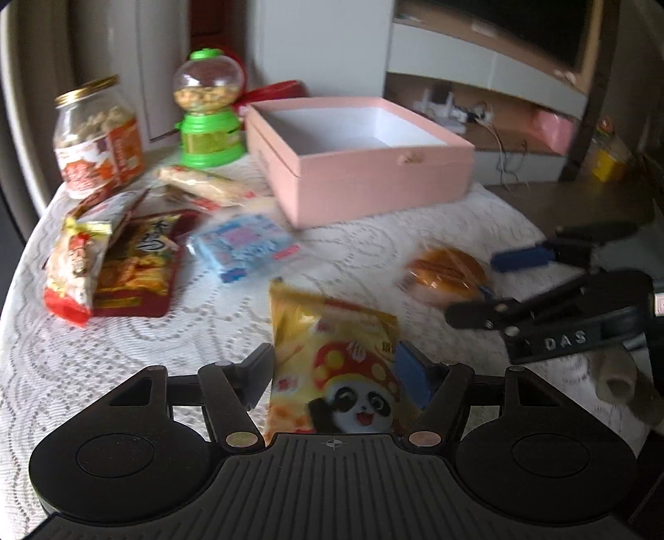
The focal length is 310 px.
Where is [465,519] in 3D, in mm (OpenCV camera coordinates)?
(22, 41, 36)

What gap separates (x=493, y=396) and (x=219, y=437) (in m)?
0.079

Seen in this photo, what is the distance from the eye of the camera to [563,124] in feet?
4.794

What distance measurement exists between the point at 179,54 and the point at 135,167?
0.503m

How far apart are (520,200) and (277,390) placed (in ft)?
6.002

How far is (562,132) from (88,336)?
7.871 feet

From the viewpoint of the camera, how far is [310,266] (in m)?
0.230

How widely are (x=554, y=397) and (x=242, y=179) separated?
0.333 metres

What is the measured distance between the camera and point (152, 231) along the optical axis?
221mm

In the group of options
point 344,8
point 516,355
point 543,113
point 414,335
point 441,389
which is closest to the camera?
point 441,389

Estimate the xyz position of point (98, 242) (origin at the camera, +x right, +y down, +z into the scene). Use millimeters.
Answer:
(-165, -22, 172)

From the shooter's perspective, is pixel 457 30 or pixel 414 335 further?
pixel 457 30

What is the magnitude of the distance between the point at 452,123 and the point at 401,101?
303 millimetres

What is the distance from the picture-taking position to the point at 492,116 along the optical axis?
1.559 m

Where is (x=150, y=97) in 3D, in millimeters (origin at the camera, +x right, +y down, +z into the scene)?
(-436, -422, 562)

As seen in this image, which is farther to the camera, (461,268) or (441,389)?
(461,268)

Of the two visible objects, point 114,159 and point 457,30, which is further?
point 457,30

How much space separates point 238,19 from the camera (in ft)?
2.460

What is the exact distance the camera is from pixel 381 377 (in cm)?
13.1

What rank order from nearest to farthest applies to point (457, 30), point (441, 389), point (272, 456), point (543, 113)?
point (272, 456) < point (441, 389) < point (457, 30) < point (543, 113)

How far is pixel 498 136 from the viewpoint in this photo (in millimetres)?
1485

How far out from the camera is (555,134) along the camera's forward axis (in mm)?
1523

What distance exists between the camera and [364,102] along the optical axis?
39.9cm
